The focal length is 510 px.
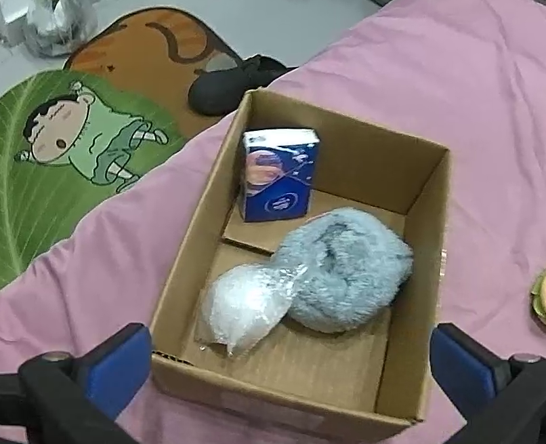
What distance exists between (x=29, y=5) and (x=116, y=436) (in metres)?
1.318

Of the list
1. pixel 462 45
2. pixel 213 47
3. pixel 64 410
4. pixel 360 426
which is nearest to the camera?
pixel 64 410

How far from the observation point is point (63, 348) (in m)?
0.326

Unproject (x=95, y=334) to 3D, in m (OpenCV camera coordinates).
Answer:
(-0.123, 0.078, 0.328)

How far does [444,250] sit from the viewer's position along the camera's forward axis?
0.971 feet

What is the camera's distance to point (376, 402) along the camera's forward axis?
325mm

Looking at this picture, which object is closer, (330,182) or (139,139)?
(330,182)

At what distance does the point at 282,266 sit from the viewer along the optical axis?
325 millimetres

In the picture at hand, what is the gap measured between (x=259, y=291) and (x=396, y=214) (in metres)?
0.154

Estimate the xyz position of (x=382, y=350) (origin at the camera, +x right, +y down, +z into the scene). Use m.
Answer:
(0.078, 0.092, 0.347)

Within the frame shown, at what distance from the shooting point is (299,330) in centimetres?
35.3

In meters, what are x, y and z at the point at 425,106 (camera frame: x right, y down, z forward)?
(0.156, -0.119, 0.493)

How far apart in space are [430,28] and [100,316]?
48.4 cm

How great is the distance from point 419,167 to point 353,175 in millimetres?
54

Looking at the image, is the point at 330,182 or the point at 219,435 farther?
the point at 330,182

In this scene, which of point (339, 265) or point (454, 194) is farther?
point (454, 194)

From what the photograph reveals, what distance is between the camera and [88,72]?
3.598 ft

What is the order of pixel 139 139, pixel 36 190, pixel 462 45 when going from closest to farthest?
pixel 462 45
pixel 36 190
pixel 139 139

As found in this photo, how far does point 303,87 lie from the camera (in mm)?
482

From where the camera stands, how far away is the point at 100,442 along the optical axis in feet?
0.223

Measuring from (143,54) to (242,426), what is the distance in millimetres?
1033

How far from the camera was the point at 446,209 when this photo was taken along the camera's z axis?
0.313 metres

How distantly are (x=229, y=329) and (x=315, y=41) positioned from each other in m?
1.104
